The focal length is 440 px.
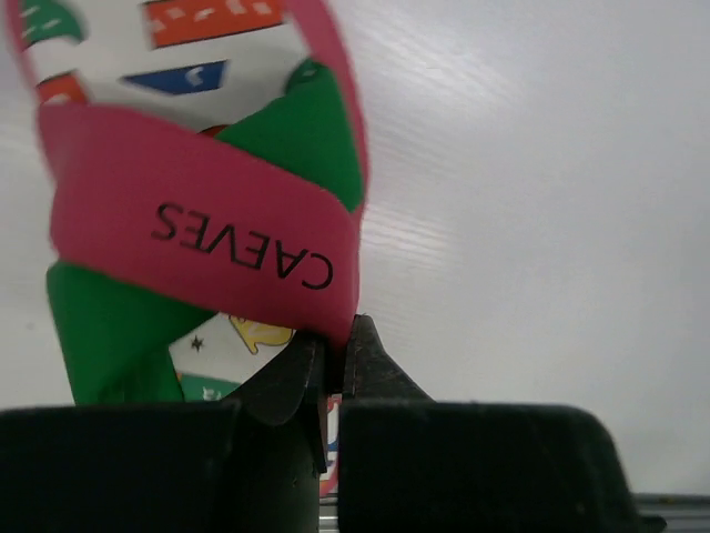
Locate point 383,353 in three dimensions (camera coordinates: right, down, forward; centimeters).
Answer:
(0.6, 1.9, 10.4)

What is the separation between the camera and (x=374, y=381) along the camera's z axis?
0.086 metres

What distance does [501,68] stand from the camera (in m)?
0.200

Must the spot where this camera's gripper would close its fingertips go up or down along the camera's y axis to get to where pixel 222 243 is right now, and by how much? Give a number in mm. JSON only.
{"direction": "up", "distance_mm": 25}

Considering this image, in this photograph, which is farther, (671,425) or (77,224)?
(671,425)

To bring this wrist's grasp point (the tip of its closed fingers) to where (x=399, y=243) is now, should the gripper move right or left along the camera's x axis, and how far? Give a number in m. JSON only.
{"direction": "right", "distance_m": 0.028}

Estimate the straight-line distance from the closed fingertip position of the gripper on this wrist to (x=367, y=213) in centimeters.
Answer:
8.4

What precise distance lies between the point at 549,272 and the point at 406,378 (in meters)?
0.219

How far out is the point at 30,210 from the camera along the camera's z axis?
0.176 meters

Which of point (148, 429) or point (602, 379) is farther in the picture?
point (602, 379)

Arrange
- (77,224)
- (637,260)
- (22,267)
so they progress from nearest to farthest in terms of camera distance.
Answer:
(77,224)
(22,267)
(637,260)

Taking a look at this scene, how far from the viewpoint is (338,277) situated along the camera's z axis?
12.8cm

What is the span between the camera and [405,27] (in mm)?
180

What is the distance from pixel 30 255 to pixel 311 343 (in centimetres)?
15.1

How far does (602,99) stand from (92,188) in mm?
235

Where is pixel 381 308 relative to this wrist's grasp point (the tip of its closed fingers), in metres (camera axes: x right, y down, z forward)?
(0.019, 0.004, 0.103)

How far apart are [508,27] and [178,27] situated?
13.8cm

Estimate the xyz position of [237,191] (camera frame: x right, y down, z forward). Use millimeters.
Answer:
(-36, -24, 130)

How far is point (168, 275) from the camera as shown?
125 millimetres

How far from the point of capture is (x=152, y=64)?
0.147 metres

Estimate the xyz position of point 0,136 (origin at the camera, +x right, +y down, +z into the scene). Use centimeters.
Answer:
(-13.3, -5.1, 16.0)

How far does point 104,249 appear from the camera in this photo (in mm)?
124

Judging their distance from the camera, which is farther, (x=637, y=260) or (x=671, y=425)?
(x=671, y=425)

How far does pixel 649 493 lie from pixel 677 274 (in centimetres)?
34.6

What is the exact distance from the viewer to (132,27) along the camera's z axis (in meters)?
0.143

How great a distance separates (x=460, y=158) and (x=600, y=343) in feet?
0.682

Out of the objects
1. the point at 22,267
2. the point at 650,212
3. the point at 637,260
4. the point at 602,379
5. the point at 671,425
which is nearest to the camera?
the point at 22,267
